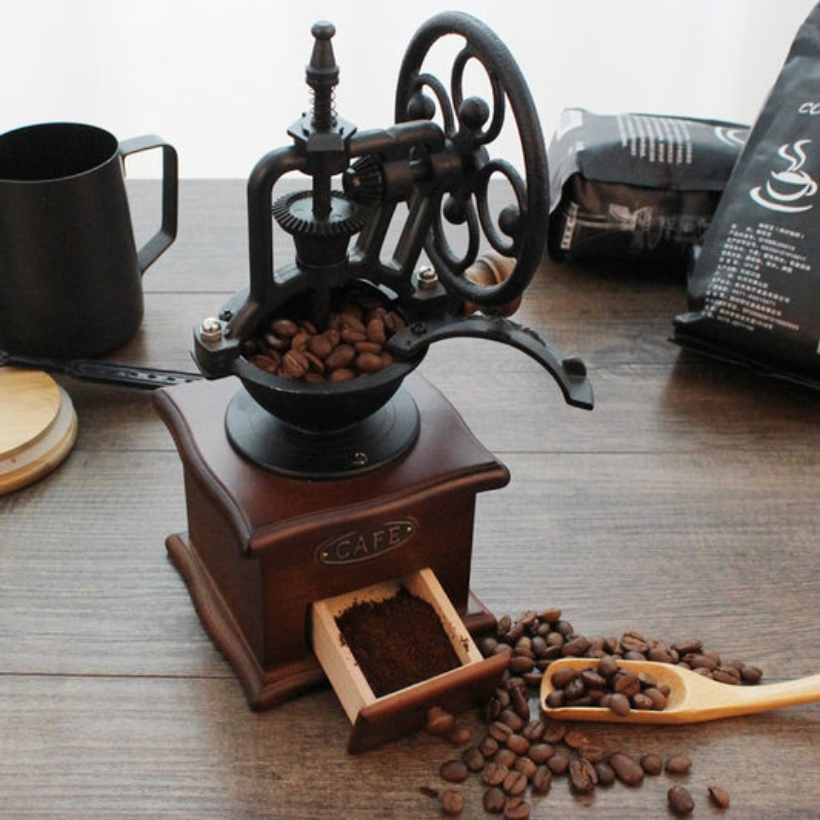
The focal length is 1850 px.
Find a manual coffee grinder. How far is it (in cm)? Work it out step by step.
Position in the image: (371, 431)
Edge pixels: (248, 696), (470, 19)
Size in pixels = sqrt((470 - 248)^2 + (696 - 19)^2) = 712 px
Actual size ≈ 27.7 cm
Distance from the camera = focal length * actual size / size in pixels = 1850 * 27.7 / 712 = 72.0 cm
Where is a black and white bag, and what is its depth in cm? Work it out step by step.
Position in the image: (636, 186)
Edge pixels: (550, 216), (739, 153)
Size in pixels = sqrt((739 - 550)^2 + (216 - 153)^2) = 199 px
Actual size ≈ 10.5 cm
Distance from the camera = focal length * actual size / size in pixels = 1850 * 10.5 / 199 = 97.6 cm
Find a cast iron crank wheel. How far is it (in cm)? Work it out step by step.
Position in the image: (476, 157)
Edge pixels: (451, 13), (506, 302)
Size in pixels = sqrt((506 - 451)^2 + (302 - 13)^2) = 294 px
Actual size ≈ 11.1 cm
Distance from the camera = focal length * actual size / size in pixels = 1850 * 11.1 / 294 = 69.8 cm
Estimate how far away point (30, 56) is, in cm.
120.7
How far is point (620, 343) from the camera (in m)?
0.94
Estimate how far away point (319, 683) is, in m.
0.74
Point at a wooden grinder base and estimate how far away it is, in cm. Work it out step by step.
Position in the image: (314, 533)
Edge pixels: (176, 563), (508, 480)
Size in pixels = sqrt((508 - 176)^2 + (563 - 480)^2) = 342 px
Actual size ≈ 13.5 cm
Distance from the camera = focal length * actual size / size in pixels = 1850 * 13.5 / 342 = 73.0 cm
